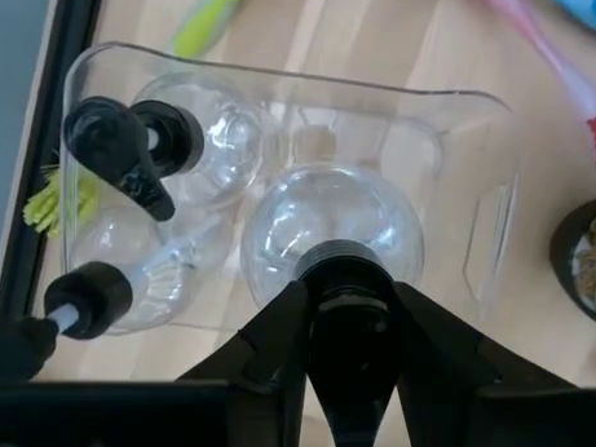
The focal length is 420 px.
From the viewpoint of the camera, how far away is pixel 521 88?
32.2 centimetres

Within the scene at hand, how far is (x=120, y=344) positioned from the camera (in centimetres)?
36.7

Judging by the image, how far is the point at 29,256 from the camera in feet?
1.125

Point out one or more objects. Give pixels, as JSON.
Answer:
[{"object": "clear pump bottle", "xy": [334, 230]}]

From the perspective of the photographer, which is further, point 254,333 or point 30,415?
point 254,333

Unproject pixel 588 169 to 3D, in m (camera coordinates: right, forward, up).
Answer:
(0.237, 0.330, 0.044)

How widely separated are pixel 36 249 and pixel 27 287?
36 mm

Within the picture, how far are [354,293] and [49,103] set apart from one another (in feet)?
1.070

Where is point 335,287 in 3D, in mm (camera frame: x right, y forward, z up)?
(8, 93, -14)

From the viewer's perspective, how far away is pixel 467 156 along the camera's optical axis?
1.090 ft

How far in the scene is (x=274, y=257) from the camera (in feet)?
0.467

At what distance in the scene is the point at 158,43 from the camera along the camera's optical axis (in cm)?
32.4

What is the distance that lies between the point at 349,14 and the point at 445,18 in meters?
0.073

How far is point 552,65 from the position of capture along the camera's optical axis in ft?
0.936

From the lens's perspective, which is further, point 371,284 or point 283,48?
point 283,48

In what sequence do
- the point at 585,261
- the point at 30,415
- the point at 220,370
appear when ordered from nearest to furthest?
the point at 30,415
the point at 220,370
the point at 585,261

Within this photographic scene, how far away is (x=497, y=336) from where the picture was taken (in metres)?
0.357

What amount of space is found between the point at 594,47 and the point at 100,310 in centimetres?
38.5
